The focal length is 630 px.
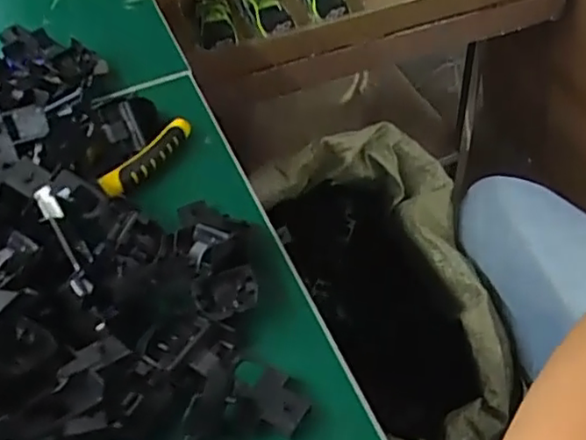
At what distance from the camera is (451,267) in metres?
0.674

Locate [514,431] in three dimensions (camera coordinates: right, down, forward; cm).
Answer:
(11.1, 10.6, 31.2)

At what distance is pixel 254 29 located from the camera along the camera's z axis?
0.836 m

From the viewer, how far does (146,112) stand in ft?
1.559

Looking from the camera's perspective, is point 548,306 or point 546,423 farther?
point 548,306

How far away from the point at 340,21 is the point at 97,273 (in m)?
0.564

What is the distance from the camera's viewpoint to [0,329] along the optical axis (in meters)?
0.317

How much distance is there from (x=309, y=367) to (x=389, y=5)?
0.607 m

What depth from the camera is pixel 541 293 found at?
0.618 m

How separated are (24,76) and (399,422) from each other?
52.4cm

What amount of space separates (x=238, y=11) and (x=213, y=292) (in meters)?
0.565

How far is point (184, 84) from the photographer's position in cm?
53.2

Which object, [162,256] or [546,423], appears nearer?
[546,423]

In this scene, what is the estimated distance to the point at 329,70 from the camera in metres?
0.874

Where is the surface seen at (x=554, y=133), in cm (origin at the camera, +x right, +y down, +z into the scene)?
(57.7, -19.2, 135.9)

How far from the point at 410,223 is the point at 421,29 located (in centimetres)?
31.1

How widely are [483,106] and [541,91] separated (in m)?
0.116

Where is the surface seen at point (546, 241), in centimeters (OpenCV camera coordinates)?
(25.0, 2.2, 60.9)

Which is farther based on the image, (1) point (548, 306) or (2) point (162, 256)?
(1) point (548, 306)

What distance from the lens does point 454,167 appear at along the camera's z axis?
126.2 cm

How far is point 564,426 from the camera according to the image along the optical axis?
0.284 m

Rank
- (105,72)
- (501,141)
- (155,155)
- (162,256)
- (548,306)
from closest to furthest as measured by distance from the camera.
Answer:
(162,256)
(155,155)
(105,72)
(548,306)
(501,141)

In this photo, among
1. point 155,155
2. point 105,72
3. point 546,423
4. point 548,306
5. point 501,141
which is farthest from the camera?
point 501,141
